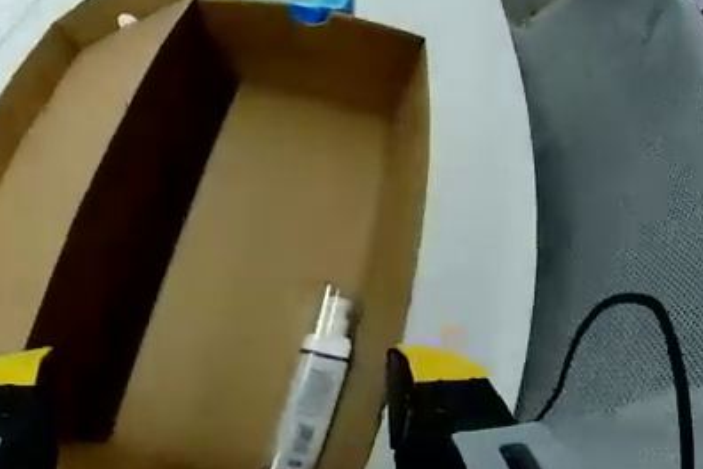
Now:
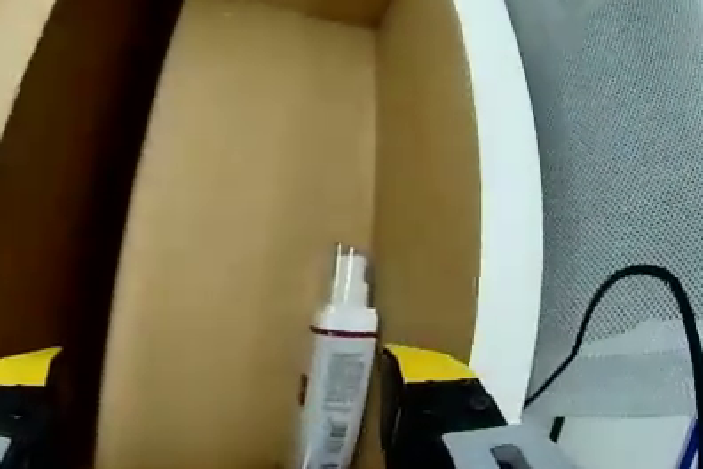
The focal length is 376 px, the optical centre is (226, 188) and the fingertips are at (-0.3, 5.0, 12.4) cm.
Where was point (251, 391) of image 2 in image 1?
[246, 393]
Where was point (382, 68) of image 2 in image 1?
[387, 150]
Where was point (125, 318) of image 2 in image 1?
[158, 325]
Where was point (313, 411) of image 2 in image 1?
[289, 414]
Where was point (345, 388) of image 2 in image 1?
[317, 398]
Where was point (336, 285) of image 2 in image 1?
[322, 317]
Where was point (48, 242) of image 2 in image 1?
[111, 261]
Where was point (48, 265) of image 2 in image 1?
[108, 277]
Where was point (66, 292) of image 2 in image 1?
[117, 299]
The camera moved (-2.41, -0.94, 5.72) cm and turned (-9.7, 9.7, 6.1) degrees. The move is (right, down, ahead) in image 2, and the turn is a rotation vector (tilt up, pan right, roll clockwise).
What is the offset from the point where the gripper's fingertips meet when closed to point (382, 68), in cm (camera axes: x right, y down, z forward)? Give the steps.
In image 1: (387, 150)
Lens distortion: significant, but it mostly cancels in the depth
Without the rotation = (387, 150) rotated by (9.7, -9.7, -6.1) degrees = (312, 74)
Shift in x = 312 - 382 = -70 px
Pixels from centre = 312 - 226 = 86 px
Depth = (focal length * move right - pixels from centre * move ahead) / shift = (376 * (-2.41) - 86 * 5.72) / (-70) = (-906.16 - 491.92) / (-70) = -1398.08 / (-70) = 20.0 cm
Right of the camera ≈ 9.2 cm
Down from the camera ≈ -7.1 cm
From the fingertips = (right, down, depth) - fingertips = (9.2, -7.1, 20.0) - (-0.3, 5.0, 12.4) = (9.5, -12.1, 7.6) cm
Between the fingers? no
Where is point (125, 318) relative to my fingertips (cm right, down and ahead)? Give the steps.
In image 1: (158, 325)
Lens distortion: small
Without the rotation = (158, 325) rotated by (9.7, -9.7, -6.1) degrees = (106, 270)
Shift in y = 270 - 318 = -48 px
Pixels from centre = 270 - 188 = 82 px
Depth = (focal length * move down - pixels from centre * move ahead) / shift = (376 * (-0.94) - 82 * 5.72) / (-48) = (-353.44 - 469.04) / (-48) = -822.48 / (-48) = 17.1 cm
Right of the camera ≈ -5.0 cm
Down from the camera ≈ 6.3 cm
From the fingertips = (right, down, depth) - fingertips = (-5.0, 6.3, 17.1) - (-0.3, 5.0, 12.4) = (-4.7, 1.3, 4.7) cm
Between the fingers? no
